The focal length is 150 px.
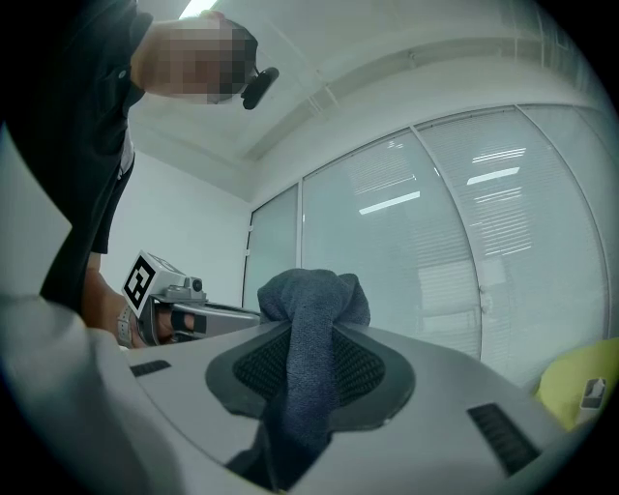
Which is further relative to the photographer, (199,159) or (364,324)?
(199,159)

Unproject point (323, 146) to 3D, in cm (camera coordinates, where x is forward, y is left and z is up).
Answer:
(129.6, -13.5, 100.5)

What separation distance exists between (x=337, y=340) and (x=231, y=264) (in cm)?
178.8

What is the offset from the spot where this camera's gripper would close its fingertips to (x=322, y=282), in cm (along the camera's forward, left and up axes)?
(0.0, -1.6, 2.6)

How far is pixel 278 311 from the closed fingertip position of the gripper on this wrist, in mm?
18

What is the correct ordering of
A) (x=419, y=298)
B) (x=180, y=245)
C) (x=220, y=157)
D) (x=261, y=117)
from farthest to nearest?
1. (x=220, y=157)
2. (x=261, y=117)
3. (x=180, y=245)
4. (x=419, y=298)

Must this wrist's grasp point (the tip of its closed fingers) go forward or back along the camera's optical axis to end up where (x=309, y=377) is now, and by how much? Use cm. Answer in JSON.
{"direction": "back", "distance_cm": 3.3}

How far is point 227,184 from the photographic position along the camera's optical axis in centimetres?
177.5

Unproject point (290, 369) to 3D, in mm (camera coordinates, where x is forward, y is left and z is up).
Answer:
(79, 13, -81)

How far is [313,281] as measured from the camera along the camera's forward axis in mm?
108

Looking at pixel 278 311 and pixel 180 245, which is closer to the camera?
pixel 278 311

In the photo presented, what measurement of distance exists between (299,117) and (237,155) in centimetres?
109.8

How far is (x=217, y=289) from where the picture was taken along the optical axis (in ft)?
4.634

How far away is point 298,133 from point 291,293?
87.84 inches

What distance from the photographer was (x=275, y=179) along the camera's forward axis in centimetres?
170.9

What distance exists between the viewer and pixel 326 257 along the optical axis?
3.309 feet

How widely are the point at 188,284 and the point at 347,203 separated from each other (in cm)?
100.7

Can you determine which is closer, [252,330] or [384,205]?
[252,330]

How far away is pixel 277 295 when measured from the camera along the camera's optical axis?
113mm

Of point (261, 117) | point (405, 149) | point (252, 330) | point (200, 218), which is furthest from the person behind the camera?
point (261, 117)

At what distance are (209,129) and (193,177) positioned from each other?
3.250 ft

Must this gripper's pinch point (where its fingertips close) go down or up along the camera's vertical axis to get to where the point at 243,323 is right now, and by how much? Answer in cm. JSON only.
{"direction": "down", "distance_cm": 2.7}

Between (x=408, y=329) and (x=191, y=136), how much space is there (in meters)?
2.984

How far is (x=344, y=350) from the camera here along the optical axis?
77mm

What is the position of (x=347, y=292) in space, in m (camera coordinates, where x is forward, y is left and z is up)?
(0.112, -0.030, -0.037)

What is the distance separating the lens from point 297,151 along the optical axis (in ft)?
5.139

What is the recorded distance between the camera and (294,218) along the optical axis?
4.300ft
